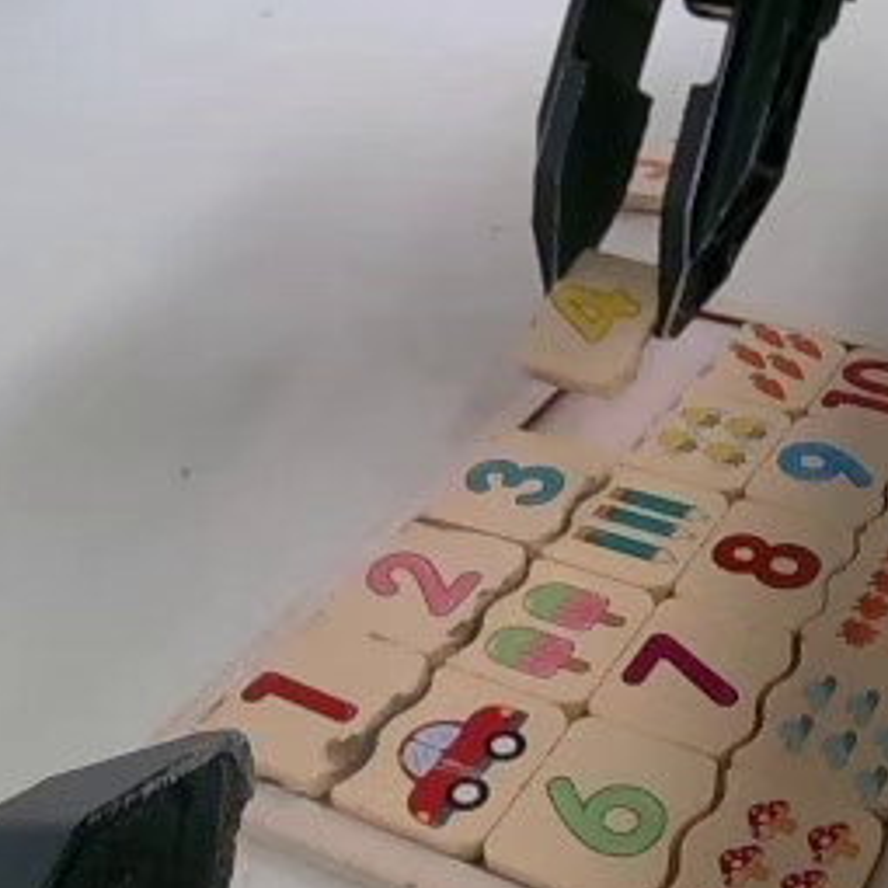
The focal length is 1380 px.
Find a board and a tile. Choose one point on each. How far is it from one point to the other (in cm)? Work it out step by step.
Board: at (649, 715), depth ≈ 24.0 cm
Tile: at (597, 823), depth ≈ 22.1 cm
Offset in the image plane ≈ 1.9 cm
Depth offset = 24.0 - 22.1 = 1.9 cm
Total distance = √(offset in the image plane² + depth offset²) = √(1.9² + 1.9²) = 2.7 cm
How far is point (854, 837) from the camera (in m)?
0.218
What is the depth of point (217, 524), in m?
0.287
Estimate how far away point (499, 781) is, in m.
0.228
